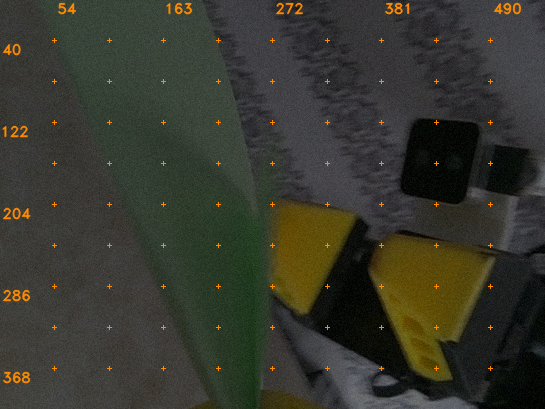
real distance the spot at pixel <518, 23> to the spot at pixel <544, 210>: 222 mm
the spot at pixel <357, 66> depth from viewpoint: 671 mm
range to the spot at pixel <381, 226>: 696 mm
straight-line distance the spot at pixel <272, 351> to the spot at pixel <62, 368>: 335 mm
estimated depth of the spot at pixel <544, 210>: 618 mm
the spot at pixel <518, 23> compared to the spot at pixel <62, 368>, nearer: the spot at pixel <62, 368>
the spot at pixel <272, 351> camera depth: 652 mm
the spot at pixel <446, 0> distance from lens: 623 mm
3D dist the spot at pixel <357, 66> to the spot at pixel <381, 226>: 215 mm
